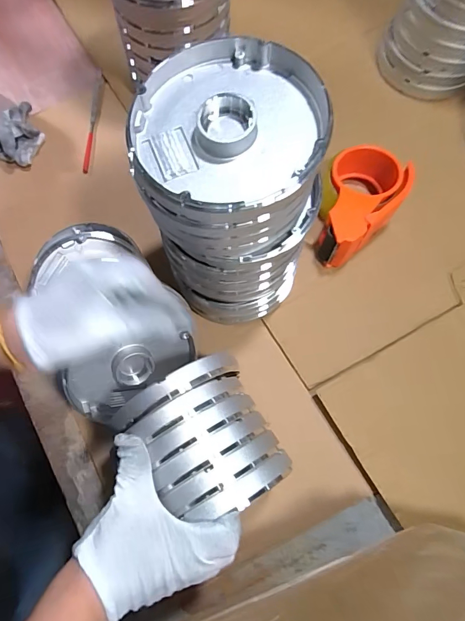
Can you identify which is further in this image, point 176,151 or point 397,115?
point 397,115

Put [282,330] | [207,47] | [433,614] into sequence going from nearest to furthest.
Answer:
[433,614], [207,47], [282,330]

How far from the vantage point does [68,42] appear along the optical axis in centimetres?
58.8

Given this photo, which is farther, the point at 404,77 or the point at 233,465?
the point at 404,77

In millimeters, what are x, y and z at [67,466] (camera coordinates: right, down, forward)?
(-190, 180, 411)

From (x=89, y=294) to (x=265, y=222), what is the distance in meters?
0.132

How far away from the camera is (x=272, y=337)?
46.4 centimetres

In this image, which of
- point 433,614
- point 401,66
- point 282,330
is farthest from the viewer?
point 401,66

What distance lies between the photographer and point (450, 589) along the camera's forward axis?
0.249 metres

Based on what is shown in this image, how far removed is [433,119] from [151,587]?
64.9 cm

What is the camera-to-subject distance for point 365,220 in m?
0.454

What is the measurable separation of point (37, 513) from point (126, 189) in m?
0.426

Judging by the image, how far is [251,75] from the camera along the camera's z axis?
1.007ft

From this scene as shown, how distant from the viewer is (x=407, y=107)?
605mm

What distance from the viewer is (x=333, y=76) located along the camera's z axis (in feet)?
2.135

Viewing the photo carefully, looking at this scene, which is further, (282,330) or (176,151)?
(282,330)

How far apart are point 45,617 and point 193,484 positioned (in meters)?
0.127

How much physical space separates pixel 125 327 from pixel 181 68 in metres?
0.198

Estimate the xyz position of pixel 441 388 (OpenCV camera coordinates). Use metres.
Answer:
(0.251, 0.100, 0.508)

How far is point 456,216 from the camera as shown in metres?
0.540

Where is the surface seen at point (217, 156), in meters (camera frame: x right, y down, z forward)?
(-0.013, -0.106, 0.281)

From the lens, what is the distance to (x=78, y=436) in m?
0.421

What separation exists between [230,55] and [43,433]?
0.414m
